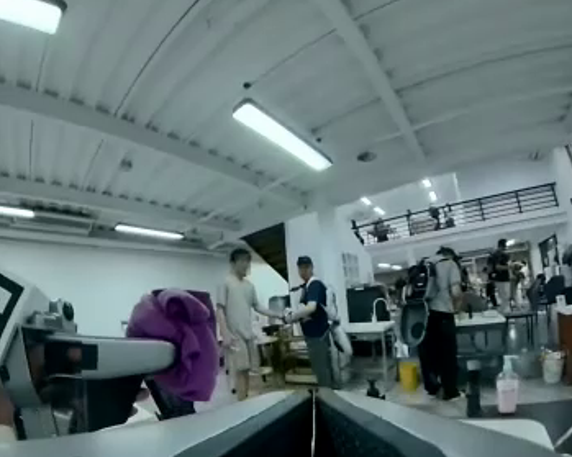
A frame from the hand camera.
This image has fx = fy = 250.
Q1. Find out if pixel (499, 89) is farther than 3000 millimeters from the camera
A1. No.

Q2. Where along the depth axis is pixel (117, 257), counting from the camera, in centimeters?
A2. 443.5

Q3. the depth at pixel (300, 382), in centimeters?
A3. 296.9

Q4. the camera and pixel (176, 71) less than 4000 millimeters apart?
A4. Yes.

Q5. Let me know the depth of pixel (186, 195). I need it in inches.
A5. 148.0

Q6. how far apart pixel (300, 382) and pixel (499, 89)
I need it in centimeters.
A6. 410.5

